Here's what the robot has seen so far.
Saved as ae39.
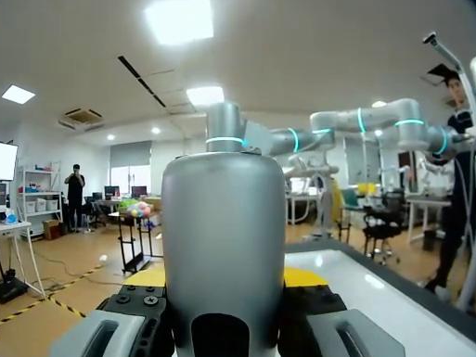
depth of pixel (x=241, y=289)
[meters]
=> About 0.06 m
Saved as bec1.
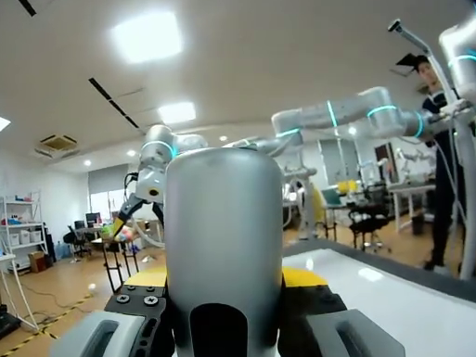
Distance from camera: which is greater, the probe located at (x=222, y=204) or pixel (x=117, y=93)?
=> Pixel (x=117, y=93)
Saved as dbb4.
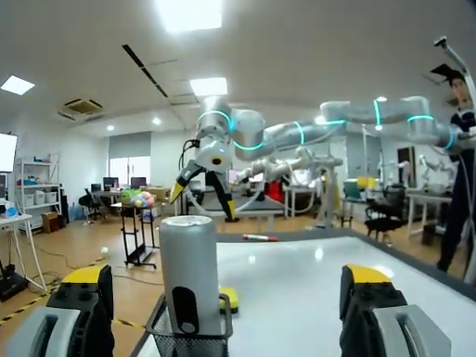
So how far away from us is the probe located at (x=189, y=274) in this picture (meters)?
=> About 0.14 m
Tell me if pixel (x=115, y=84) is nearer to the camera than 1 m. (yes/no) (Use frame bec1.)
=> No
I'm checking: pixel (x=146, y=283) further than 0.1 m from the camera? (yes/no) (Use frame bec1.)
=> No
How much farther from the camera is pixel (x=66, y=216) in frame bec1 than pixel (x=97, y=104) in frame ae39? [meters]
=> 0.89 m
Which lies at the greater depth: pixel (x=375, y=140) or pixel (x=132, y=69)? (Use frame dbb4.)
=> Pixel (x=375, y=140)
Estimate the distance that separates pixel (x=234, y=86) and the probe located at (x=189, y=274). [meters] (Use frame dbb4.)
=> About 3.51 m
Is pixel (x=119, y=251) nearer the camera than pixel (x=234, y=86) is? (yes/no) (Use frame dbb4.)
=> Yes
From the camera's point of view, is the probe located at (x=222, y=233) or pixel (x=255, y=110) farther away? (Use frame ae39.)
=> Pixel (x=255, y=110)
